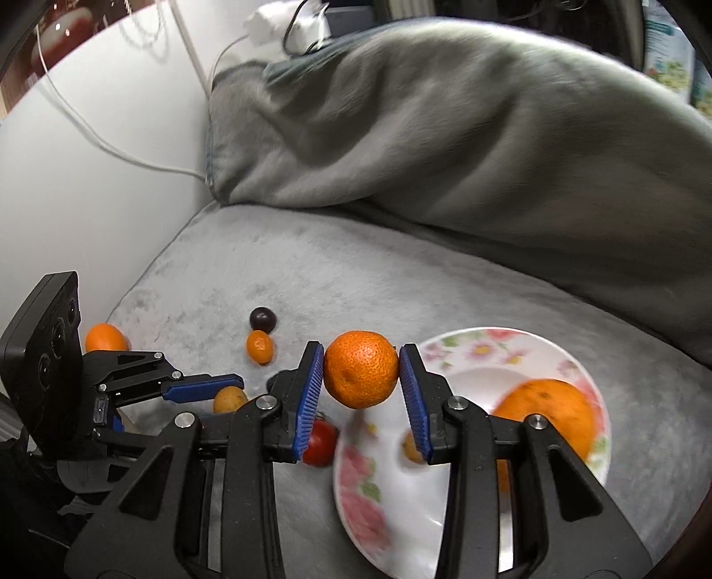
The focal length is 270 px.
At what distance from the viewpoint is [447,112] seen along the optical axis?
0.505 feet

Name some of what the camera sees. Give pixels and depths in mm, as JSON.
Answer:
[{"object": "floral plate", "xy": [471, 351], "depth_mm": 167}, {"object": "mandarin", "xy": [362, 375], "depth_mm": 116}]

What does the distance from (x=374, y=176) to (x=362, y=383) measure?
0.179 metres

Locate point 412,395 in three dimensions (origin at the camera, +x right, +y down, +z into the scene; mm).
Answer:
(19, 40, 90)

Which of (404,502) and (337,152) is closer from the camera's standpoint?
(404,502)

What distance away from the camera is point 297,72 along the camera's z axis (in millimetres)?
177

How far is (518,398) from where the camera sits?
0.118 m

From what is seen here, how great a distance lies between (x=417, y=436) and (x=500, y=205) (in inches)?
6.80

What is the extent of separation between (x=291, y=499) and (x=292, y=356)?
0.118m

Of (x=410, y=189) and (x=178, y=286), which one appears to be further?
(x=178, y=286)

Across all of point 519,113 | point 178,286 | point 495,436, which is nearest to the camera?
point 495,436

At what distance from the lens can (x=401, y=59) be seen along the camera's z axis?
15.0cm

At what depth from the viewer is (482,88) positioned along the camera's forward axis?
0.418 feet

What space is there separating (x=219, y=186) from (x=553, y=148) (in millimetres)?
402

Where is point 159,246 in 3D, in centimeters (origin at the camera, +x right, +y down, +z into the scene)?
(-33.1, -5.8, 36.7)

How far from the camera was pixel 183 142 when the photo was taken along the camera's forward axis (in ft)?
1.085

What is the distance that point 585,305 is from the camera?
18.4cm

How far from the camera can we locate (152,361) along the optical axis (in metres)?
0.154
